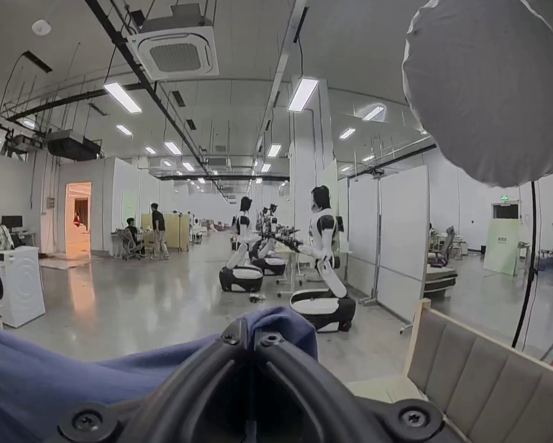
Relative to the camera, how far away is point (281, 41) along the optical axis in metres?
4.257

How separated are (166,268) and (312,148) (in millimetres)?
4858

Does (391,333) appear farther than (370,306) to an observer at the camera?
No

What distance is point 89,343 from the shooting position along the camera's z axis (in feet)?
5.001

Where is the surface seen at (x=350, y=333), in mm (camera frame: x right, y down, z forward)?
(831, 1198, 2298)

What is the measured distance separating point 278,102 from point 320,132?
171.9cm

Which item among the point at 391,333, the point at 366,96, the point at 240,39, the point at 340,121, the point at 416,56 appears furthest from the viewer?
the point at 340,121

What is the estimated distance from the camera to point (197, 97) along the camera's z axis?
6449 millimetres

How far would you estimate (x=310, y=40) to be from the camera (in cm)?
428.4

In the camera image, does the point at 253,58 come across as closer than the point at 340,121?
Yes

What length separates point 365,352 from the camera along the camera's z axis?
6.137 ft

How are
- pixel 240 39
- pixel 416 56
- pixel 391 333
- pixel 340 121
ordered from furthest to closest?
pixel 340 121 > pixel 240 39 > pixel 391 333 > pixel 416 56

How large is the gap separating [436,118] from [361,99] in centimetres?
729.2

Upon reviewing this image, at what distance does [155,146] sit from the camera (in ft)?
24.095

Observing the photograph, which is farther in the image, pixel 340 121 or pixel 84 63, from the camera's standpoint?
pixel 340 121

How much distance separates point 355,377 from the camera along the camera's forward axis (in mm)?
1514

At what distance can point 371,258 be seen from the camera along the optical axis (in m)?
3.345

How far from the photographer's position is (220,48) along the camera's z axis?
14.481 feet

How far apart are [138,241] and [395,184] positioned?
21.267 ft

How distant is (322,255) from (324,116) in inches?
200.34

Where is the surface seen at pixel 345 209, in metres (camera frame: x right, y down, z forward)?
(1.318, -0.223, 4.328)

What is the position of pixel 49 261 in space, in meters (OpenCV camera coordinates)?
(-6.034, 1.048, 4.170)

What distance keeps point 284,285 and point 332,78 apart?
18.770 feet
